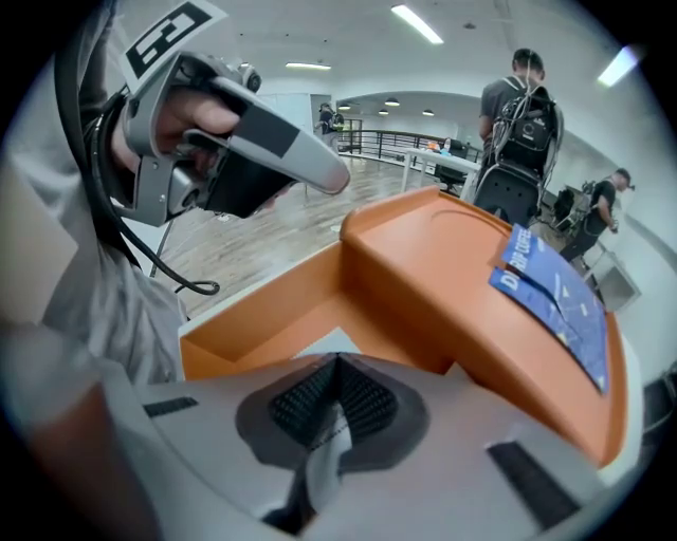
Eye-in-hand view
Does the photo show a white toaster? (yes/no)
no
At what distance from the camera does the surface at <371, 274> appear? No need to be exact. Don't use digits.
one hundred seven millimetres
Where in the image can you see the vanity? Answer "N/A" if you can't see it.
N/A
